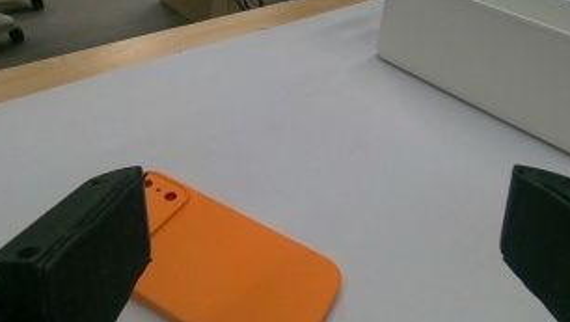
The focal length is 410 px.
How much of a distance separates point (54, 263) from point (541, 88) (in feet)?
1.25

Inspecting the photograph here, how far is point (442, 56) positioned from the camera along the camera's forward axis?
0.39 m

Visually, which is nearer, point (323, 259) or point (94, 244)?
point (94, 244)

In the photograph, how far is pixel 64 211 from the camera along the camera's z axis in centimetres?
7.4

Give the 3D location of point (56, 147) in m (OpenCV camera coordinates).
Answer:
(-0.170, -0.010, 0.298)

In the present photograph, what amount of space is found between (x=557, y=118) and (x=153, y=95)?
1.142ft

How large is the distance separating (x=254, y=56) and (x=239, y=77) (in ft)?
0.15

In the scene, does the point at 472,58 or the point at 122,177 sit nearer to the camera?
the point at 122,177

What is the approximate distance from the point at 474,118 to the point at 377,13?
24.5 cm

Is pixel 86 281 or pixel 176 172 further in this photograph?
pixel 176 172

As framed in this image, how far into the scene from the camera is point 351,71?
1.396 feet

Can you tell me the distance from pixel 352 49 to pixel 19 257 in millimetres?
446

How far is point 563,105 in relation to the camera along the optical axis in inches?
13.00

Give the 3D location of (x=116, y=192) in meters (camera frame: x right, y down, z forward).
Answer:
(-0.035, 0.007, 0.083)

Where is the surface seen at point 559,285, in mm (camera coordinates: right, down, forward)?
(52, 24, 77)

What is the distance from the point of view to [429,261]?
25.2 cm

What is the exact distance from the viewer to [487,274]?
24.8 cm

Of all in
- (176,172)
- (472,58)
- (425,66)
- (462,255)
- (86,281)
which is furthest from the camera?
(425,66)

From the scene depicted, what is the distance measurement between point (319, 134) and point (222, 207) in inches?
4.71

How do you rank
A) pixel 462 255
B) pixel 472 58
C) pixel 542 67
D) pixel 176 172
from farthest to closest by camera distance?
1. pixel 472 58
2. pixel 542 67
3. pixel 176 172
4. pixel 462 255

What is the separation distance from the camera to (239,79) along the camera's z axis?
0.40m

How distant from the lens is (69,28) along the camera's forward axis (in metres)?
1.73

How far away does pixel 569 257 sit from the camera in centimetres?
7.4
